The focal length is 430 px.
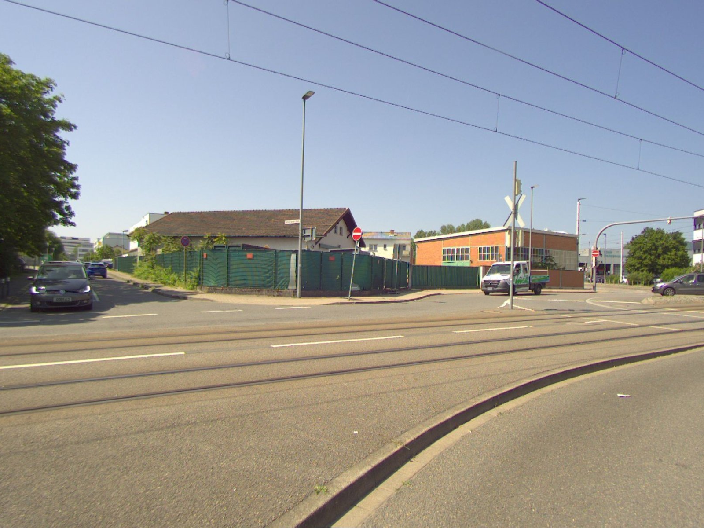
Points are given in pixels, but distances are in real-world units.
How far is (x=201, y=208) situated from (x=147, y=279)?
20742mm

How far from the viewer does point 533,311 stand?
1524 centimetres

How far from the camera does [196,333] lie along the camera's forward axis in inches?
328

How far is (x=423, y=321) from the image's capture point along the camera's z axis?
1162 centimetres

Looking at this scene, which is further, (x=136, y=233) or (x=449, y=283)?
(x=136, y=233)

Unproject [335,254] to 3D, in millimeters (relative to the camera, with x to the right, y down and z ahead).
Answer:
(-842, -451, 22160)

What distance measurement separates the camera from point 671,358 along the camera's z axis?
777cm

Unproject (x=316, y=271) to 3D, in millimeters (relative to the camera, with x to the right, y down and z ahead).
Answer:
(-1771, 373, 21527)

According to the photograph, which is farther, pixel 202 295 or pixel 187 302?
pixel 202 295

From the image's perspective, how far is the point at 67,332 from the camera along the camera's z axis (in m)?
7.83

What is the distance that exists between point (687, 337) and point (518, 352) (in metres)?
5.13

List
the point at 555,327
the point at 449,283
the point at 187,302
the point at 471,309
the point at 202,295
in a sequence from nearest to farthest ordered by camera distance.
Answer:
the point at 555,327
the point at 471,309
the point at 187,302
the point at 202,295
the point at 449,283

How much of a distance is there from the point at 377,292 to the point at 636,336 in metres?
14.4

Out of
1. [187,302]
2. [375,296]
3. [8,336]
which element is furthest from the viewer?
[375,296]

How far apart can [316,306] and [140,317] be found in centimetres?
634

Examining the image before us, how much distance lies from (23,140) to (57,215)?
30.2 feet

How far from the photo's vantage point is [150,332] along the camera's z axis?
26.7ft

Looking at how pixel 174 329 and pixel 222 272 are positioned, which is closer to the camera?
pixel 174 329

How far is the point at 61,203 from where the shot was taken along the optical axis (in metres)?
28.1

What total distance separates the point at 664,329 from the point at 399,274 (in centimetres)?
2100

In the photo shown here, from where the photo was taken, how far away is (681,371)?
676cm

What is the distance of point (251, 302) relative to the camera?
644 inches

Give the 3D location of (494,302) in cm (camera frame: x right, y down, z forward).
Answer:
(630, 166, 1951)
